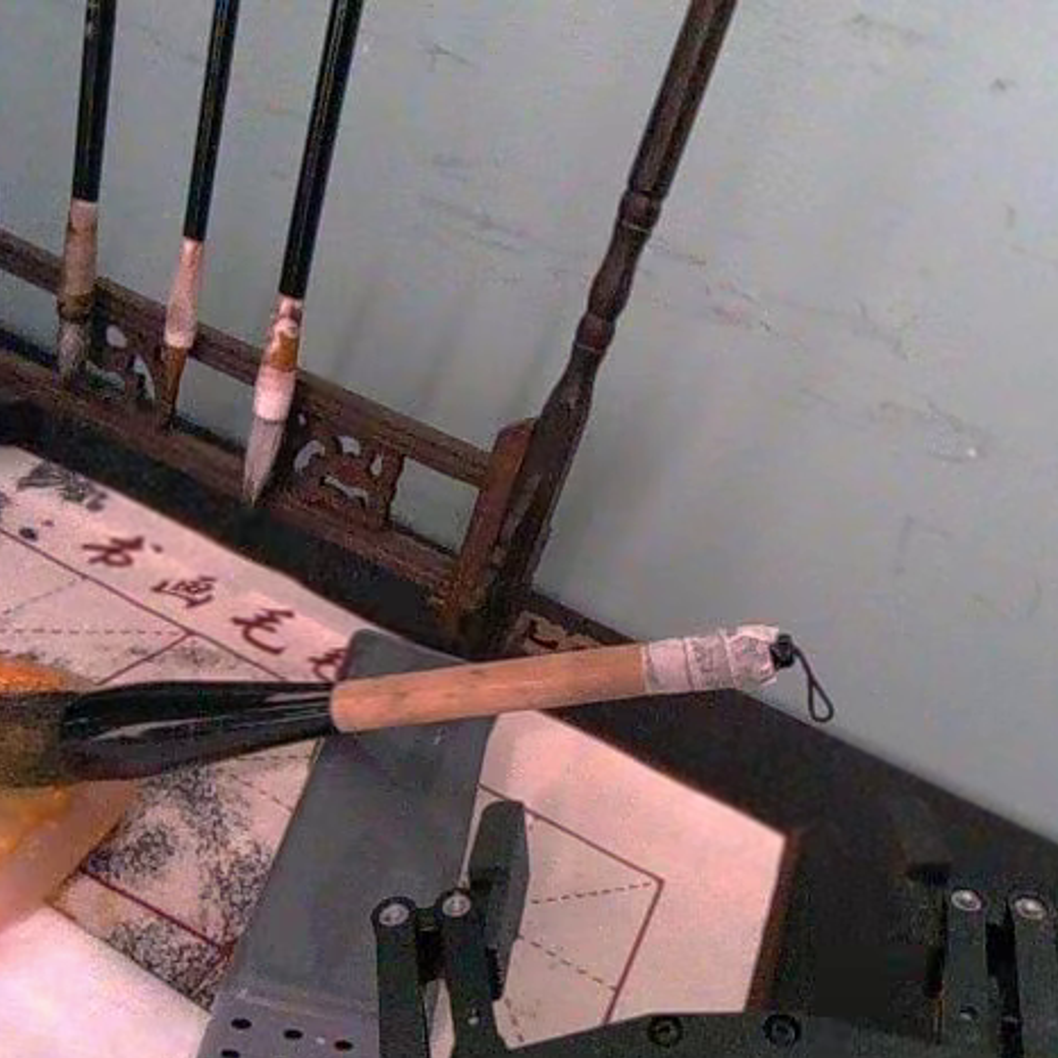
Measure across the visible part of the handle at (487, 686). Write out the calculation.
Physical size: about 11.1 cm
Endpoints: (333, 704), (770, 654)
Size in the image = sqrt((770 - 333)^2 + (704 - 654)^2) = 440 px
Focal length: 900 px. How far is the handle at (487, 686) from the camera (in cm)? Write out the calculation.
Depth = focal length * physical size / size in the image = 900 * 11.1 / 440 = 22.7 cm
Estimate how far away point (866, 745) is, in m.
0.45
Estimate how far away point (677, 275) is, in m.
0.39
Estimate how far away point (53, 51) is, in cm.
43.7
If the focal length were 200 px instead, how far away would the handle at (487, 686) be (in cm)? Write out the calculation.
Depth = focal length * physical size / size in the image = 200 * 11.1 / 440 = 5.0 cm
